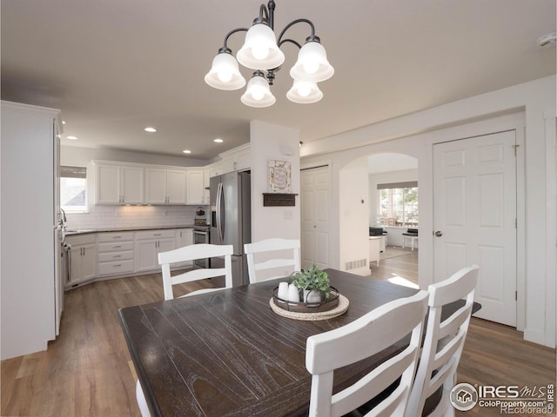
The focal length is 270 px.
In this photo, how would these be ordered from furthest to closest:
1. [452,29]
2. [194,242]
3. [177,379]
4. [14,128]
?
1. [194,242]
2. [14,128]
3. [452,29]
4. [177,379]

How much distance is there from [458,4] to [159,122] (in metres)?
3.40

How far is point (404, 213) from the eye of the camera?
8977mm

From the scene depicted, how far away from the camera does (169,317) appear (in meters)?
1.22

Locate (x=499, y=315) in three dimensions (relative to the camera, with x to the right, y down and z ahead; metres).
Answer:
(2.42, 1.18, 2.91)

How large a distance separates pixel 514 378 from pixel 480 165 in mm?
2124

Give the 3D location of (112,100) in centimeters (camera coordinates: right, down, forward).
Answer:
(-181, -118, 289)

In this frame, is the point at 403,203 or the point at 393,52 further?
the point at 403,203

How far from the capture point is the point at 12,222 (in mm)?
2266

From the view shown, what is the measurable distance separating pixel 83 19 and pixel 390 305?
7.57ft

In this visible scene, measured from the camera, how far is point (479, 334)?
2695 millimetres

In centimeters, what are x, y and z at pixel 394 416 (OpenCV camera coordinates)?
(33, 58, 74)

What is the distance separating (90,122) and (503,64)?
469 cm

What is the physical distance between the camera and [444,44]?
195 cm

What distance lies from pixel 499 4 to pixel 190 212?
5893mm

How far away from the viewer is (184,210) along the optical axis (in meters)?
6.16

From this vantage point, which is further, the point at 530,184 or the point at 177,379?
the point at 530,184

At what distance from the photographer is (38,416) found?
1.62 m

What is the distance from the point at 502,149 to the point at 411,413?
122 inches

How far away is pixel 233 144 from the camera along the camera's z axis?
498 centimetres

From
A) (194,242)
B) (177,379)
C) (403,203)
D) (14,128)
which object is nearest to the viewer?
(177,379)

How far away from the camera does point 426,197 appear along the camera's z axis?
349 cm

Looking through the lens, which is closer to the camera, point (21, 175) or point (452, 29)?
point (452, 29)
